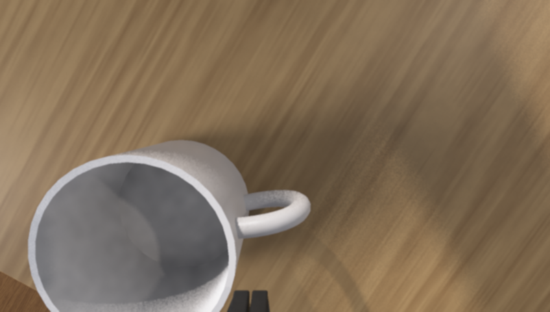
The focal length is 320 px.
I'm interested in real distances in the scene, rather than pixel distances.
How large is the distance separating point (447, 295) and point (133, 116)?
245 millimetres

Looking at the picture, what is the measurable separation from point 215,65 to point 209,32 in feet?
0.068

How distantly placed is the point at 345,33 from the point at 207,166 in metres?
0.120

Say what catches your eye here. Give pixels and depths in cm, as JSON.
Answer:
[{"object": "mug", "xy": [150, 231], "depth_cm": 21.3}]

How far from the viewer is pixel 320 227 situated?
0.715 ft

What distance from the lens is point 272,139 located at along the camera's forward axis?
8.27 inches

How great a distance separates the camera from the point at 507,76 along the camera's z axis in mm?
206

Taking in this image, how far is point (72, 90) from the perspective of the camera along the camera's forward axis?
20.5 centimetres

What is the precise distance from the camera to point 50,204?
13.6 cm

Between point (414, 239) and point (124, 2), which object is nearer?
point (124, 2)

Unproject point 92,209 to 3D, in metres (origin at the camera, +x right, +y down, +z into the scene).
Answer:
(-0.101, 0.030, 0.178)

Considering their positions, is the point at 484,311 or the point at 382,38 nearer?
the point at 382,38

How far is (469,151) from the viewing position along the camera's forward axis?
21.2 cm

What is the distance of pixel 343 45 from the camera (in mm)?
203

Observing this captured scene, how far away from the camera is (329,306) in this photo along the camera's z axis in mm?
225

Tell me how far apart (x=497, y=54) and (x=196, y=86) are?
192mm

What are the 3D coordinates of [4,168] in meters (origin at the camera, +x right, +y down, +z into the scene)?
(-0.178, 0.008, 0.211)

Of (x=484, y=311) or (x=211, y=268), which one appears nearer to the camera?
(x=211, y=268)
